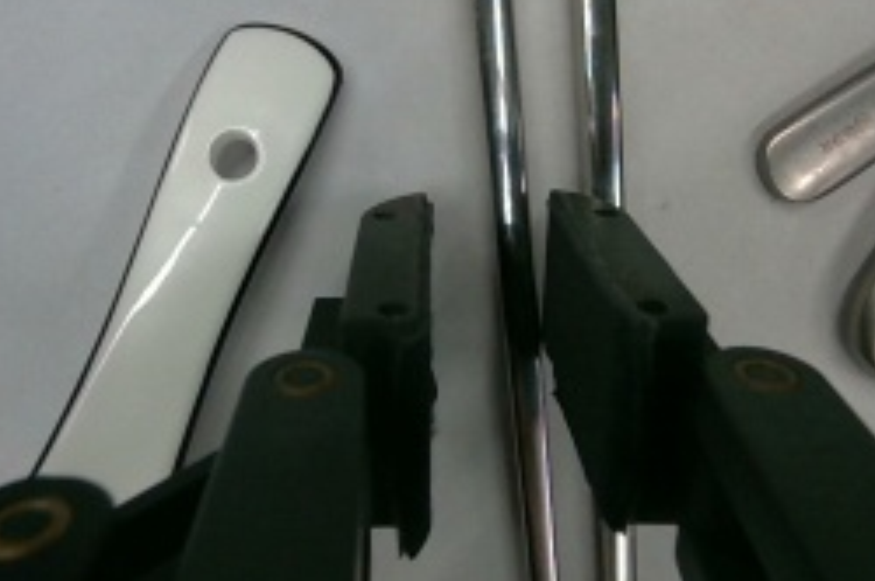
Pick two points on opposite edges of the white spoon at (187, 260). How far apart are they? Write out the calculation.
Physical size ≈ 1.4 cm
Opposite edges: (139, 240), (239, 283)
Apparent size = √((239 - 139)² + (283 - 240)²) = 109 px
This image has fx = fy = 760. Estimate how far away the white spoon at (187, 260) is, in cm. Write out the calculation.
Depth = focal length · physical size / apparent size = 760 · 1.4 / 109 = 9.8 cm
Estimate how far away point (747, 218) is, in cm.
11.7
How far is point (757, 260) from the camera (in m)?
0.117
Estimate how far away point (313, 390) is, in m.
0.065
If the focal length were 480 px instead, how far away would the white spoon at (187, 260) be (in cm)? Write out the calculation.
Depth = focal length · physical size / apparent size = 480 · 1.4 / 109 = 6.2 cm
